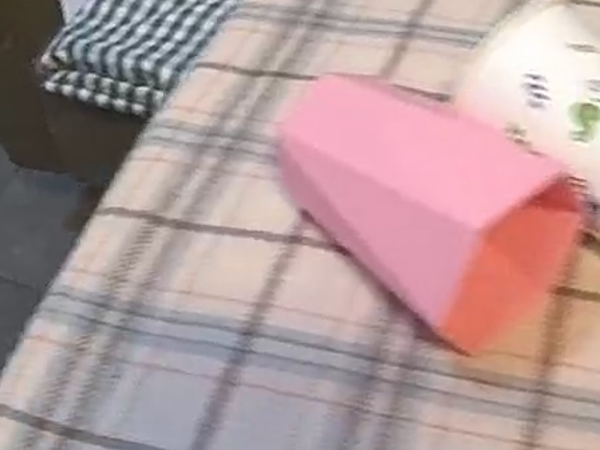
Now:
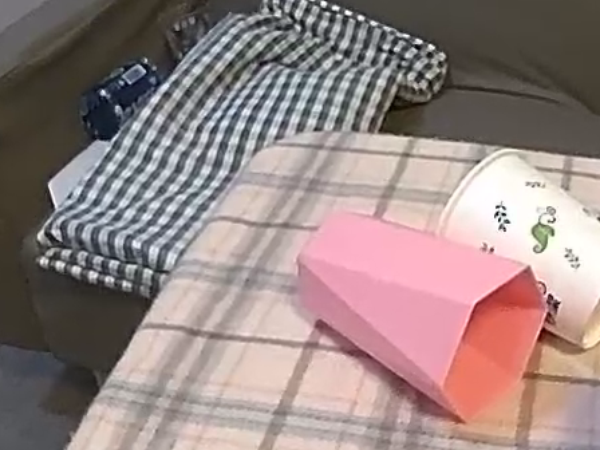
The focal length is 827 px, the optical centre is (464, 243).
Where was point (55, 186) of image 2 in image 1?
[67, 0]
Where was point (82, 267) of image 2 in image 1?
[90, 89]
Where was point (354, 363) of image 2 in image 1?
[343, 267]
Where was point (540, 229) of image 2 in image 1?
[584, 110]
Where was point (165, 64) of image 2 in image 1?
out of view
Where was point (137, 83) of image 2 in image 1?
out of view
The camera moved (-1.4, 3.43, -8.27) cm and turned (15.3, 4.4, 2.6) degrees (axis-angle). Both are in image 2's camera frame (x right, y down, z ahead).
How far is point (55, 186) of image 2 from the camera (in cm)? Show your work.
In image 1: (67, 0)
Lens distortion: too large to triangulate
Estimated depth ~ 82.8 cm
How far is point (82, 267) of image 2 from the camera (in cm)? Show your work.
In image 1: (90, 89)
Lens distortion: too large to triangulate
Estimated depth ~ 73.2 cm
